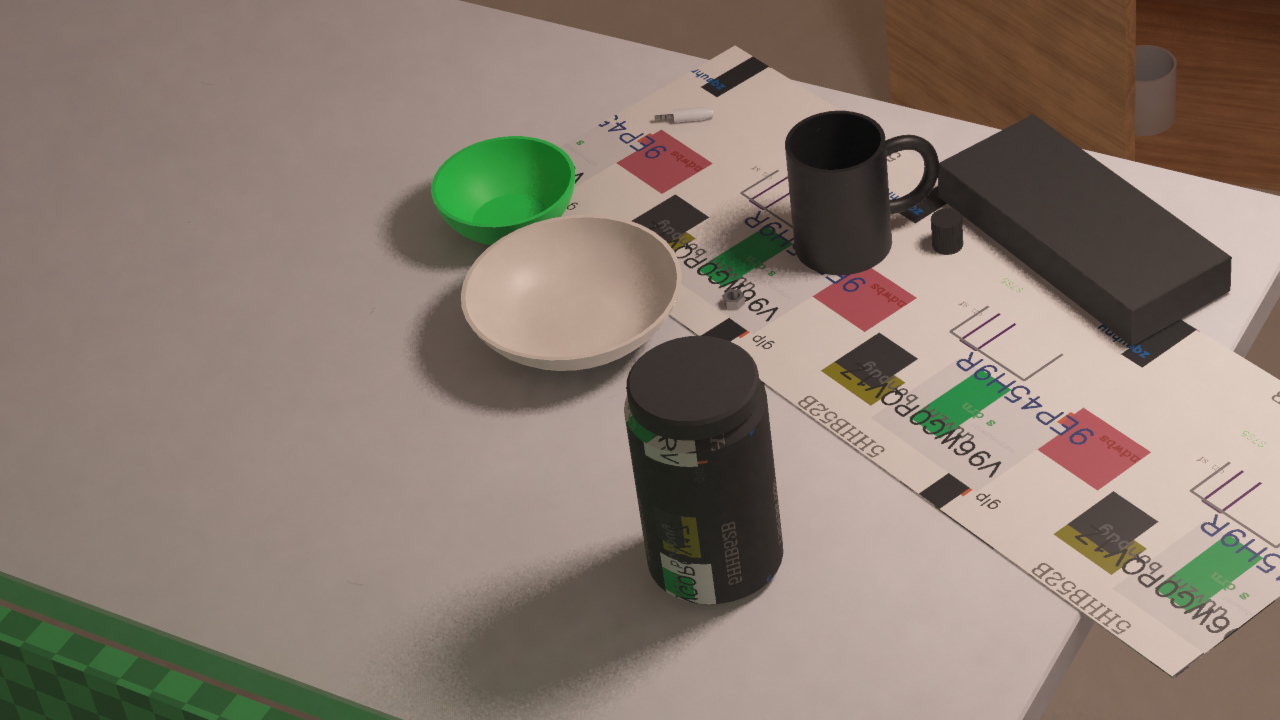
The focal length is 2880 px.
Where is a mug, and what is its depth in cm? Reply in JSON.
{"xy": [847, 190], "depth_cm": 185.9}
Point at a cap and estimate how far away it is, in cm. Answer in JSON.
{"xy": [947, 231], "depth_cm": 189.6}
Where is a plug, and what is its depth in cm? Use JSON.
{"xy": [687, 114], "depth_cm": 204.2}
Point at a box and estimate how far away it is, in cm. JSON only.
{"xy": [1084, 229], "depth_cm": 186.7}
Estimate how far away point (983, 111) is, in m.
3.128
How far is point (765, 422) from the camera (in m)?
1.633
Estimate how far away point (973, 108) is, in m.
3.143
